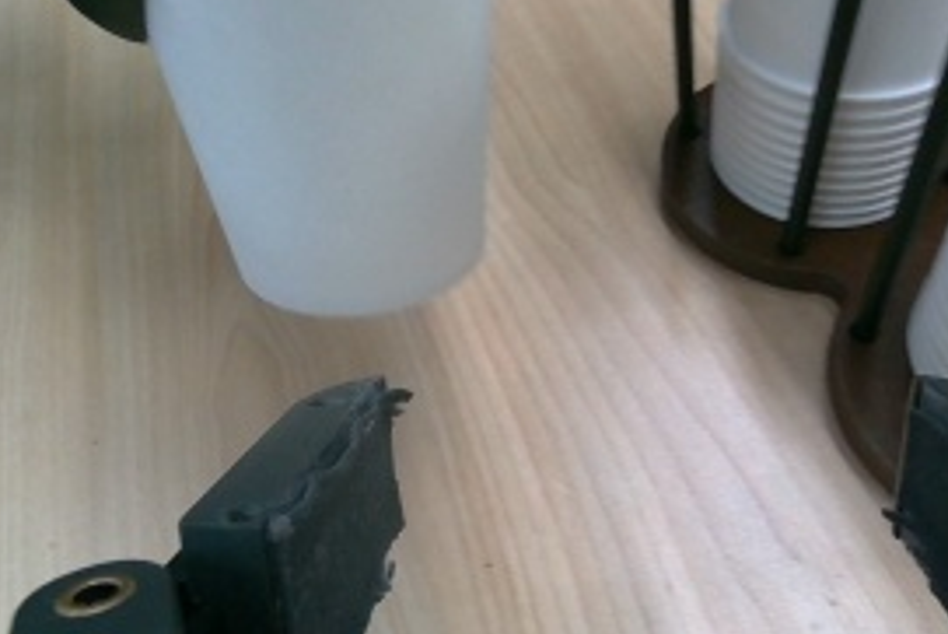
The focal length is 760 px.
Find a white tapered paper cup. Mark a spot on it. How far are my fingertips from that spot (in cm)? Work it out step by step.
Where the fingertips would meet: pixel (646, 429), depth ≈ 11.2 cm
White tapered paper cup: pixel (323, 57), depth ≈ 12.3 cm
Ahead = object depth − fingertip depth = 12.3 − 11.2 = 1.1 cm
Right of the fingertips ≈ -5.1 cm
Down from the fingertips ≈ -6.0 cm
Distance = √(ahead² + right² + down²) = √(1.1² + (-5.1)² + (-6.0)²) = 8.0 cm
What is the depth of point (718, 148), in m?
0.254
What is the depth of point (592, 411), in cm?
22.8
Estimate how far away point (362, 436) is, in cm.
8.6
